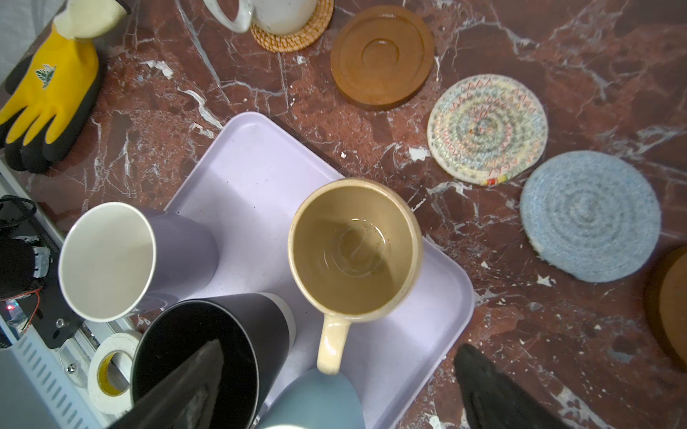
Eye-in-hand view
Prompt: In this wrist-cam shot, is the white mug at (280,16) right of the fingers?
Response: no

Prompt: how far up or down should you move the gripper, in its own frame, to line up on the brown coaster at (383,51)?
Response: up 121 mm

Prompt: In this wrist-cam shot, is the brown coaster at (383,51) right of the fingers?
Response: yes

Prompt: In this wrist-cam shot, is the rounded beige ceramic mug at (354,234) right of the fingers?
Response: yes

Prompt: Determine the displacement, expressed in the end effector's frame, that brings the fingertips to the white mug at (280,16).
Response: left 60 mm, up 150 mm, forward 250 mm

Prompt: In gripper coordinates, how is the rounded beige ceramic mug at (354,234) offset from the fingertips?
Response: right 17 mm, down 31 mm, forward 138 mm

